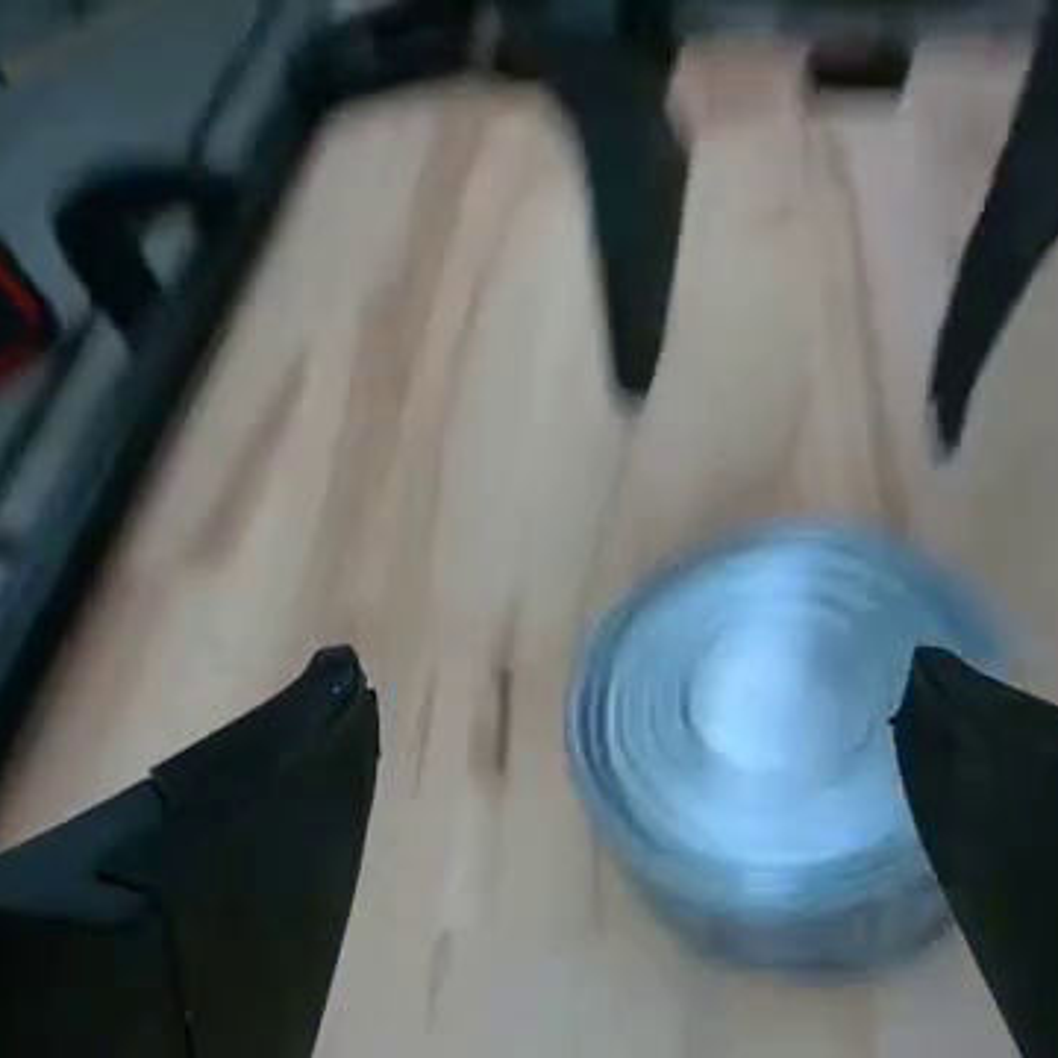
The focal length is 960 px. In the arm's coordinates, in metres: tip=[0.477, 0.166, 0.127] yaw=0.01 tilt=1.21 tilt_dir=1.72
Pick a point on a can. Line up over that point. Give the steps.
Can: pixel (777, 733)
Where the gripper would land: (797, 1035)
Error right in the picture ≈ 0.010 m, after correcting for the viewing angle (in raw pixels, the point is left of the landing spot)
Error up in the picture ≈ 0.038 m
Picture right, in the arm's axes = (cos(yaw), sin(yaw)) = (cos(0.01), sin(0.01)) = (1.000, 0.010)
Picture up, in the arm's axes = (-sin(yaw), cos(yaw)) = (-0.010, 1.000)
Move = error right × picture right + error up × picture up = 0.010 × (1.000, 0.010) + 0.038 × (-0.010, 1.000) = (0.010, 0.038) m
Target = tip + move = (0.477, 0.166) + (0.010, 0.038) = (0.487, 0.204) m
Length of the move = √(0.010² + 0.038²) = 0.039 m
Lined up to begin with (within 0.02 m)? 0.039 ≥ 0.02, so no
